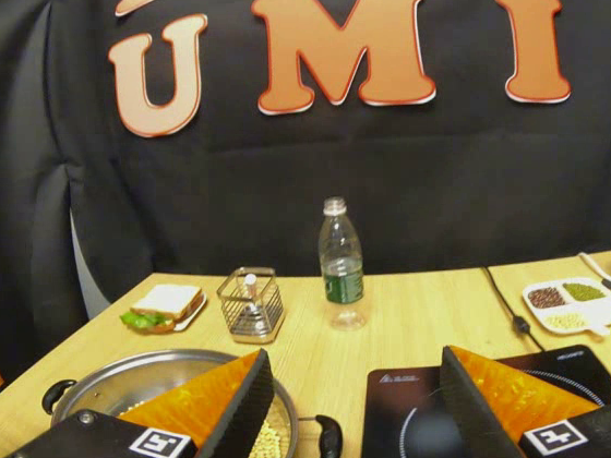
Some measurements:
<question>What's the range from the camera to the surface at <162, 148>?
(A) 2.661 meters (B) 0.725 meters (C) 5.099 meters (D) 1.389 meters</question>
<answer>B</answer>
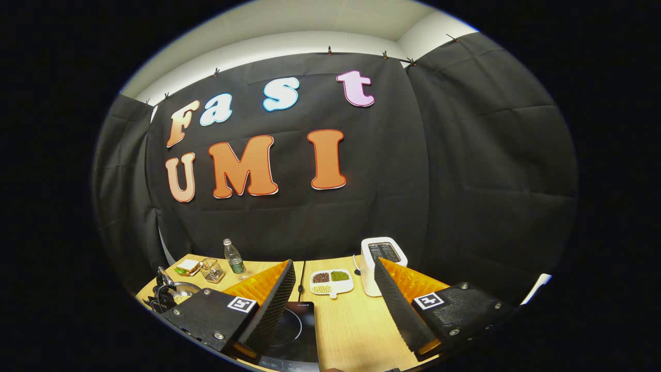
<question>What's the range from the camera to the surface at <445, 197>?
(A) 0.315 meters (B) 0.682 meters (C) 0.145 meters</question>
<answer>B</answer>
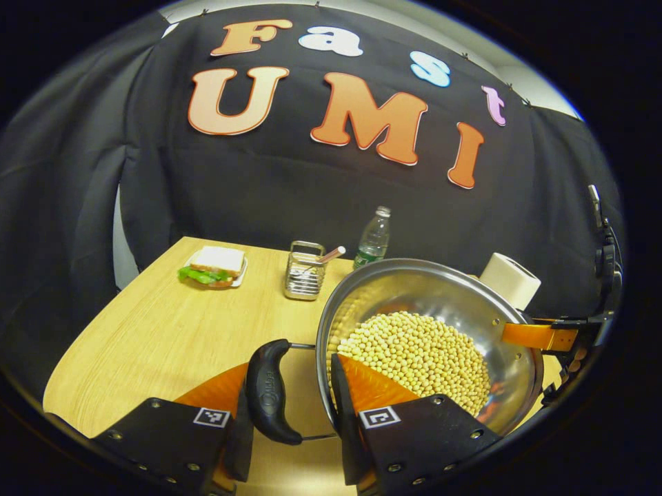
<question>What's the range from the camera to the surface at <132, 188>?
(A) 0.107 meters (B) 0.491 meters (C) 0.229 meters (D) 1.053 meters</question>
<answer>B</answer>
